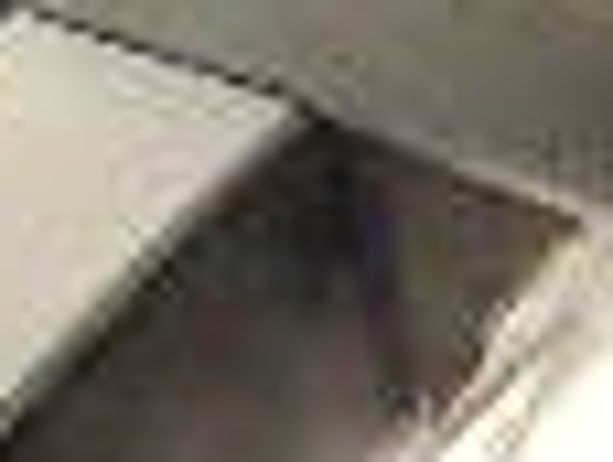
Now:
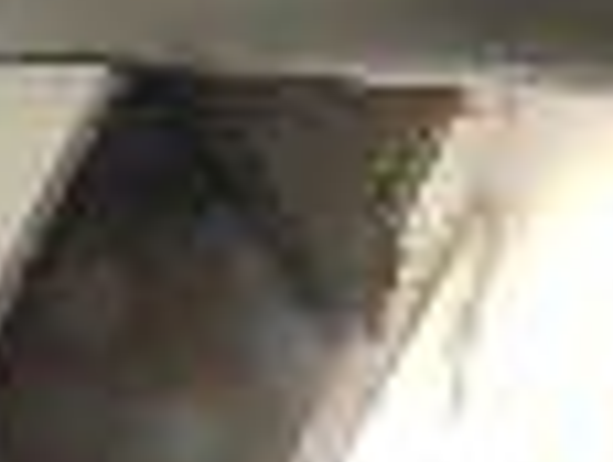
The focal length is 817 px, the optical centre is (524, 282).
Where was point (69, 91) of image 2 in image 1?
[249, 118]
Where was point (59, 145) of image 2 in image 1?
[222, 162]
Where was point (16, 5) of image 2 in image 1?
[225, 21]
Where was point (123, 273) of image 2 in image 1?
[232, 293]
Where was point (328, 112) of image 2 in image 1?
[458, 203]
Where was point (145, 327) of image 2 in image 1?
[240, 347]
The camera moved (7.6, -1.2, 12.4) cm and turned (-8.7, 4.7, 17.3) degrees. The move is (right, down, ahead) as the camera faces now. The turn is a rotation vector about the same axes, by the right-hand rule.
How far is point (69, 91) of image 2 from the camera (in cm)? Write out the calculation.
In image 1: (249, 118)
Lens distortion: too large to triangulate
Depth ~ 188.0 cm
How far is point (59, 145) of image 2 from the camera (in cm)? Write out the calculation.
In image 1: (222, 162)
Lens distortion: too large to triangulate
Depth ~ 179.8 cm
